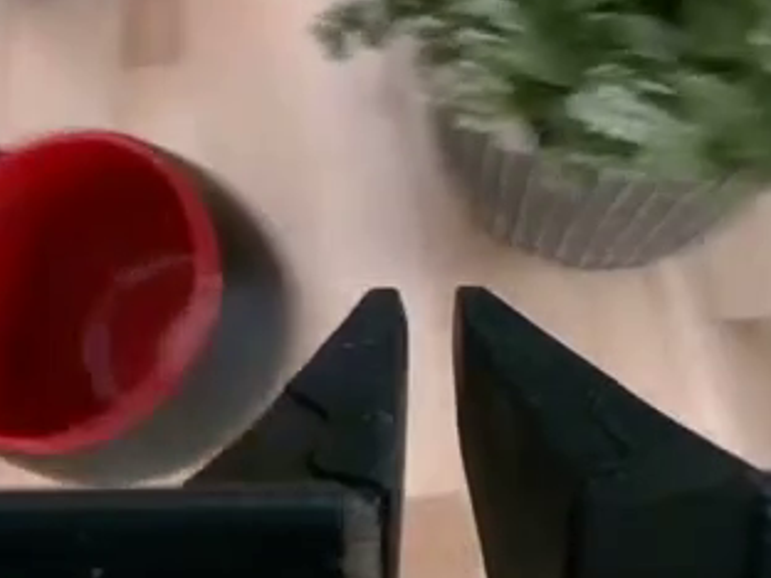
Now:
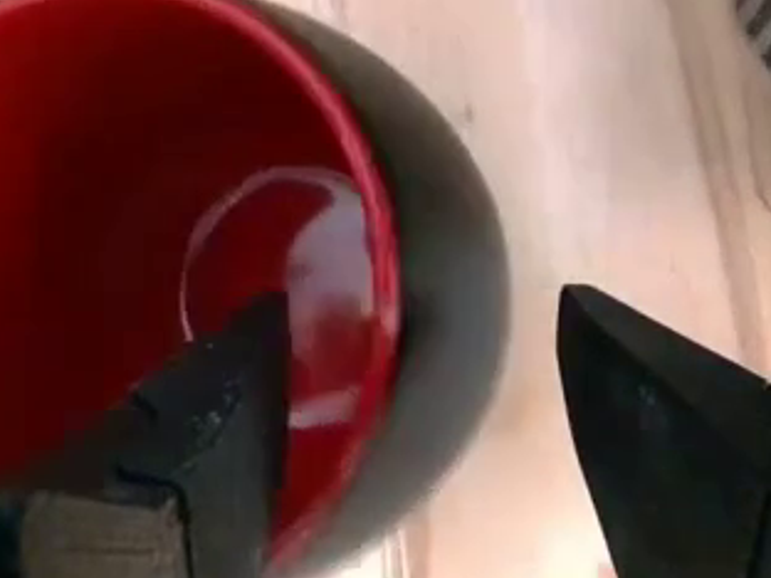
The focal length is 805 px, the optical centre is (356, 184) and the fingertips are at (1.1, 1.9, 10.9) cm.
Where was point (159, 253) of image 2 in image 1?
[80, 310]
